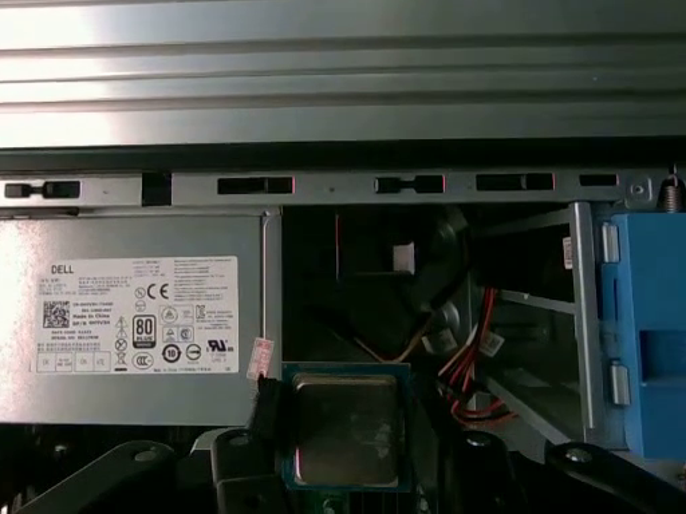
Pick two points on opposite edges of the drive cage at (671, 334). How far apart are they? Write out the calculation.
Real size ≈ 8.0 cm
Edges: (671, 213), (671, 458)
Apparent size = 458 - 213 = 245 px
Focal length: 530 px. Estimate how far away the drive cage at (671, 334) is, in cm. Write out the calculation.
Depth = focal length × real size / apparent size = 530 × 8.0 / 245 = 17.3 cm
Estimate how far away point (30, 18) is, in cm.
38.5
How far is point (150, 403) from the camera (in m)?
0.19
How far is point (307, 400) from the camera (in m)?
0.15
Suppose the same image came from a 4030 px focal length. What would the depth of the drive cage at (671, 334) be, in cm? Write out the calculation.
Depth = focal length × real size / apparent size = 4030 × 8.0 / 245 = 131.6 cm
